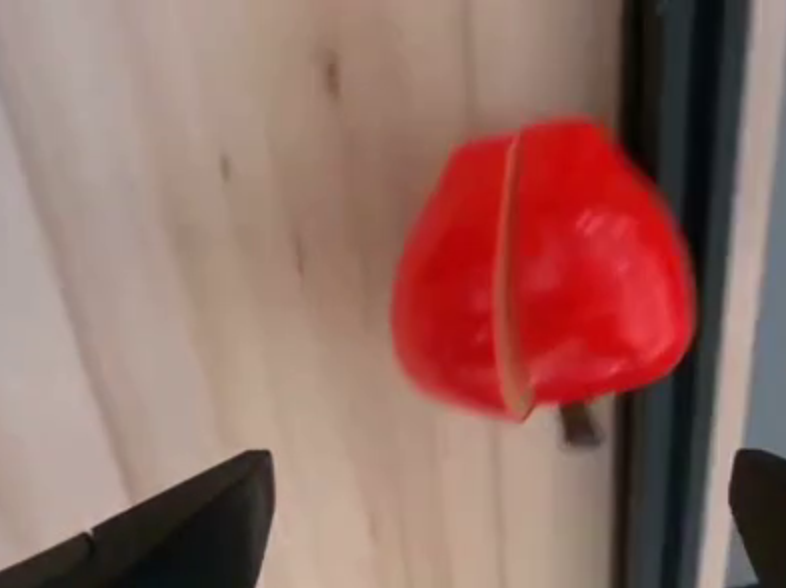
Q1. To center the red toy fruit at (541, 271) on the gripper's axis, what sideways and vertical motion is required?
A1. Right: 5 mm, up: 31 mm

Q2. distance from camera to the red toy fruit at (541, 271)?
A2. 114 mm

